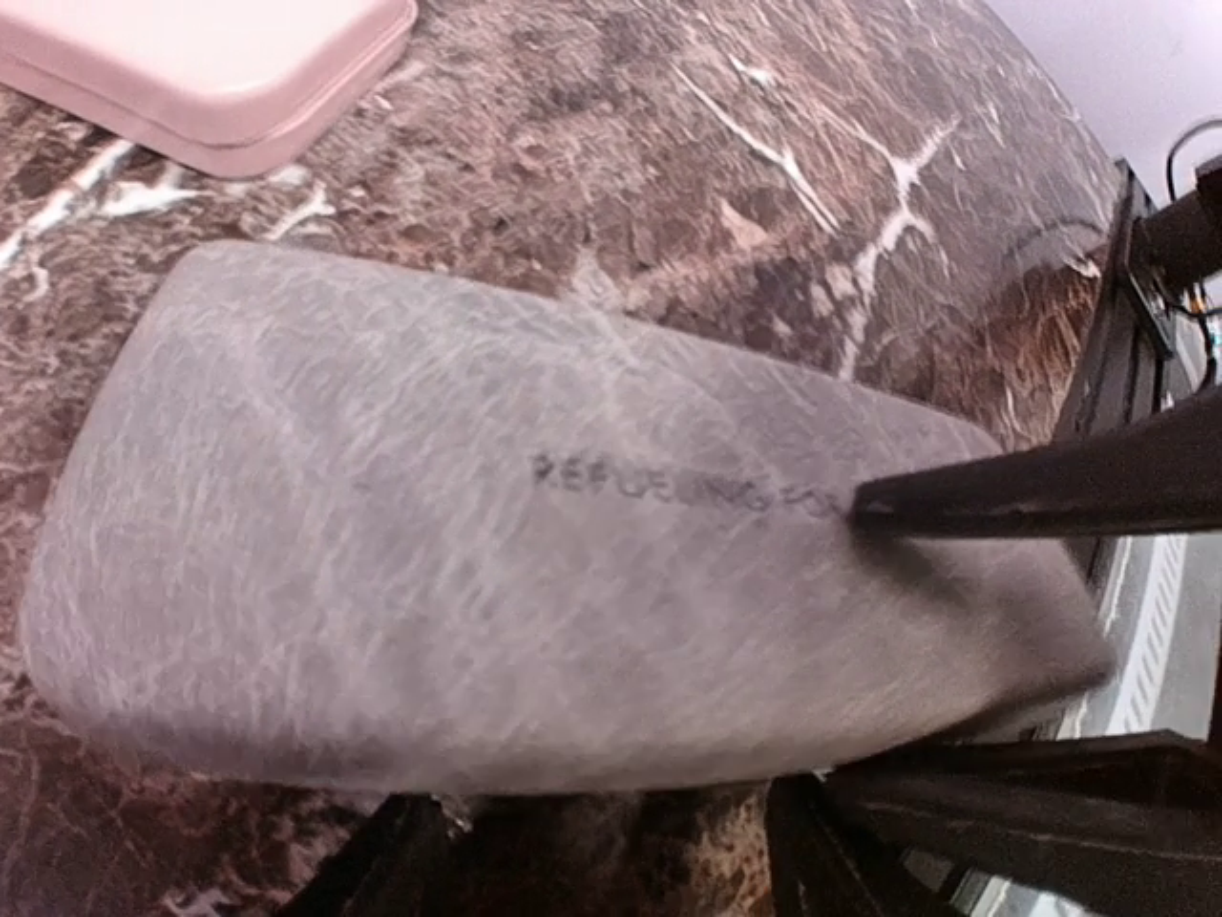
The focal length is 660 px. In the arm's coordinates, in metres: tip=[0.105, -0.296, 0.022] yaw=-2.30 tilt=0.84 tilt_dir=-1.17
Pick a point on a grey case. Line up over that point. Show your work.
Grey case: pixel (392, 530)
Spot straight below the gripper: (573, 793)
Error right in the image ≈ -0.038 m
Error up in the image ≈ 0.036 m
Image right, in the arm's axes = (cos(yaw), sin(yaw)) = (cos(-2.30), sin(-2.30)) = (-0.666, -0.746)
Image up, in the arm's axes = (-sin(yaw), cos(yaw)) = (0.746, -0.666)
Move = error right × image right + error up × image up = -0.038 × (-0.666, -0.746) + 0.036 × (0.746, -0.666) = (0.052, 0.004) m
Goal = tip + move = (0.105, -0.296) + (0.052, 0.004) = (0.157, -0.292) m
Distance to move = √(0.052² + 0.004²) = 0.052 m
Lined up before the move (within 0.02 m)? 0.052 ≥ 0.02, so no
